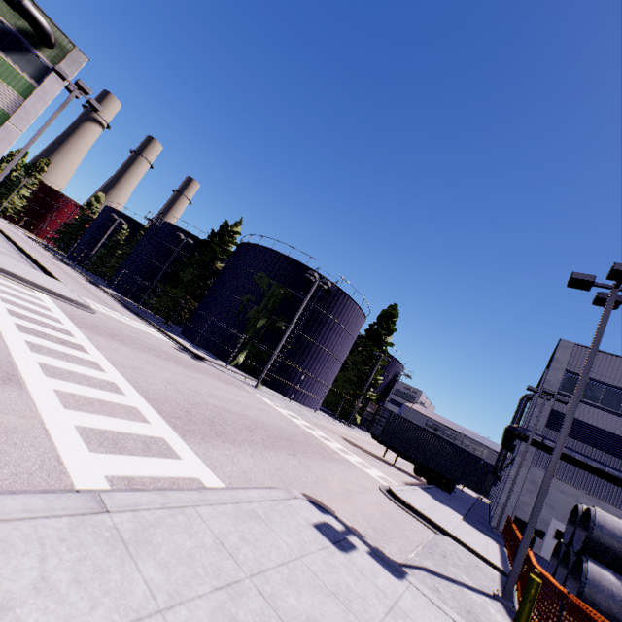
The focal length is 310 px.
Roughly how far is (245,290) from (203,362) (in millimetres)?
10356

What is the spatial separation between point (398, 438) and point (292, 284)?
16786 millimetres

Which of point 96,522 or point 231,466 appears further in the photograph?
point 231,466

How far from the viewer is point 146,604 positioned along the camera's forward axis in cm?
268

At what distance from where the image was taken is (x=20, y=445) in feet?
13.5

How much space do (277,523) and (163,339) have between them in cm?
2011

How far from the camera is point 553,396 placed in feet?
70.6

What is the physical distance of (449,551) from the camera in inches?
392

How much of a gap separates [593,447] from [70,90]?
1566 inches

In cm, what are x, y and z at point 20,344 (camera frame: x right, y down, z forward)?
(-688, 80, 738)

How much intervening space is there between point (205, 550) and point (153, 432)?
12.1 feet

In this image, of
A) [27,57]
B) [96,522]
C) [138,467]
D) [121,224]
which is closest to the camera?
[96,522]

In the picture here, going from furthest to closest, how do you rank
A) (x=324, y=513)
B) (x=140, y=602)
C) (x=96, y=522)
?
(x=324, y=513) → (x=96, y=522) → (x=140, y=602)

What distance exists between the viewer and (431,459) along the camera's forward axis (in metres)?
25.6

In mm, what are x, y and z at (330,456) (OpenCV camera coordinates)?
(962, 7019, 15023)

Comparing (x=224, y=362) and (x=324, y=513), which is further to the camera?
(x=224, y=362)

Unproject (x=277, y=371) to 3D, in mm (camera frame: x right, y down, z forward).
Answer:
(-3209, 5814, 29766)

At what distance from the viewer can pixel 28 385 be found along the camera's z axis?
575 centimetres

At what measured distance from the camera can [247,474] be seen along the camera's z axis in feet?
24.0

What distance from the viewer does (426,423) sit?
6950 centimetres

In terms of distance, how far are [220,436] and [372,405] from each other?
19.9 metres

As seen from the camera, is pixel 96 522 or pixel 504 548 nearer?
pixel 96 522

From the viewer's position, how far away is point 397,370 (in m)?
50.5
